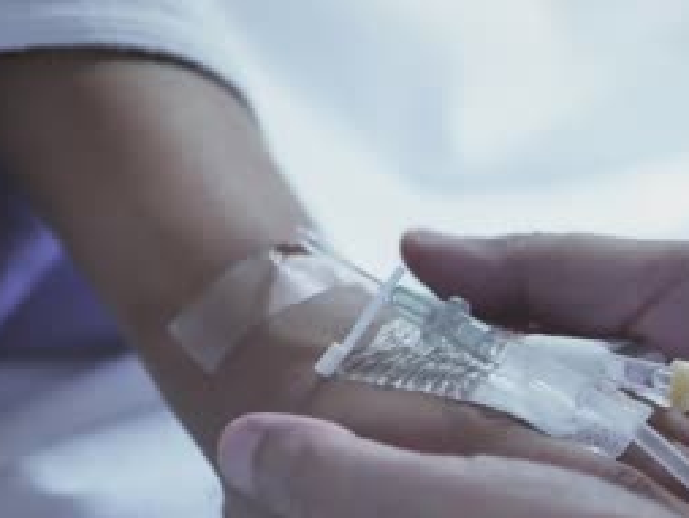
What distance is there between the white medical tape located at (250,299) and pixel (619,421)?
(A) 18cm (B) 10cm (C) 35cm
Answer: B
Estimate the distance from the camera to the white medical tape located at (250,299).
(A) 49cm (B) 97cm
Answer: A
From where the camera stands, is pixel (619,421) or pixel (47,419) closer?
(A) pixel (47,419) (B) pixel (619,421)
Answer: B
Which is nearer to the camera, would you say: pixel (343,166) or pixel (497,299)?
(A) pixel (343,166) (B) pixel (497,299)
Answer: B
